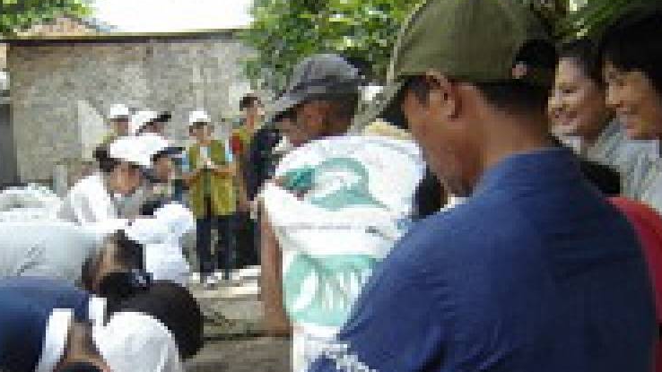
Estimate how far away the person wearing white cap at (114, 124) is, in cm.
933.6
